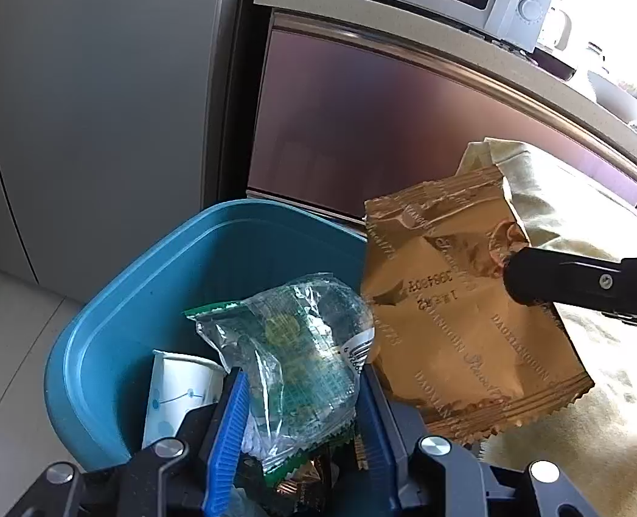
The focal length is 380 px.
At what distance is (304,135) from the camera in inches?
22.61

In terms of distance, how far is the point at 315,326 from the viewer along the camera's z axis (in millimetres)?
128

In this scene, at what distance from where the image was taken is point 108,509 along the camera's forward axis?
0.06 meters

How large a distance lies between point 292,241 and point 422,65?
38.0 centimetres

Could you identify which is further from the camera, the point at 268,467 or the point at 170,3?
the point at 170,3

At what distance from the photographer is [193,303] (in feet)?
0.80

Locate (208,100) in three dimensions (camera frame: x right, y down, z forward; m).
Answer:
(-0.146, -0.218, 0.465)

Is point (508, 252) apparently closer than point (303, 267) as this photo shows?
Yes

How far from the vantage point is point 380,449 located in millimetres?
78

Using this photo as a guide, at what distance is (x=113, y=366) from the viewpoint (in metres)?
0.18

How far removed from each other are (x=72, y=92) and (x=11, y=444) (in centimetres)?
75.6

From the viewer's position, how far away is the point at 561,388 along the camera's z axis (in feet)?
0.34

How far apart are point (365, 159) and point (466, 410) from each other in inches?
20.36

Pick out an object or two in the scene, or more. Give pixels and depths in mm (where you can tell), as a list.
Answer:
- gold bag (454, 325): 127 mm
- clear green packet (296, 350)
- blue bin (95, 368): 161 mm

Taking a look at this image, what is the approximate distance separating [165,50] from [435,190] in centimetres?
43.7

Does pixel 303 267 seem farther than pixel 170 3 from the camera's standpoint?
No

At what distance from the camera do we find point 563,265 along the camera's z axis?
111mm

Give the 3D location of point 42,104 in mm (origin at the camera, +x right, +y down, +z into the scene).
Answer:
(-461, -272, 470)
